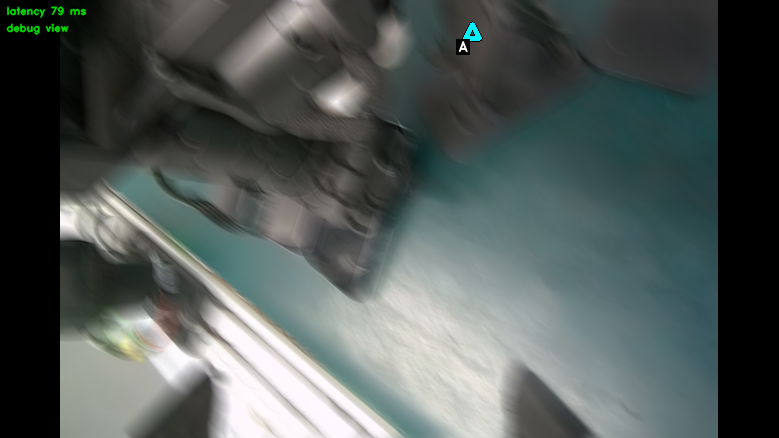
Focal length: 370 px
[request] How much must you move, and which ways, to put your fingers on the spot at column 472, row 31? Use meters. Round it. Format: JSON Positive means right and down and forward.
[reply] {"right_m": 0.06, "down_m": -0.06, "forward_m": 0.15}
